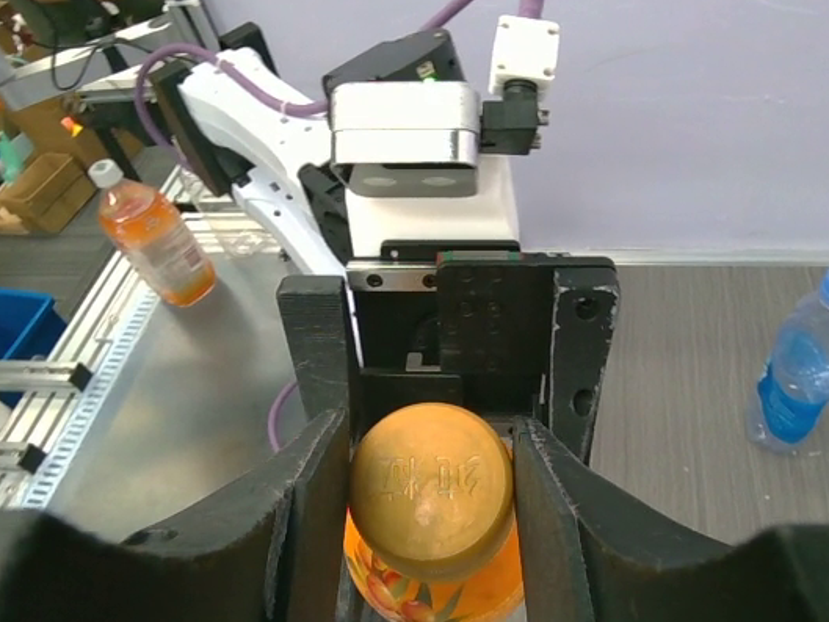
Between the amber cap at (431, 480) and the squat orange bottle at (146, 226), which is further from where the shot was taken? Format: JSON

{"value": "squat orange bottle"}

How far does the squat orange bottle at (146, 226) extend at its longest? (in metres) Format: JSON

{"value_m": 0.202}

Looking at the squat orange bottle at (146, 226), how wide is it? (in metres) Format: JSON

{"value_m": 0.084}

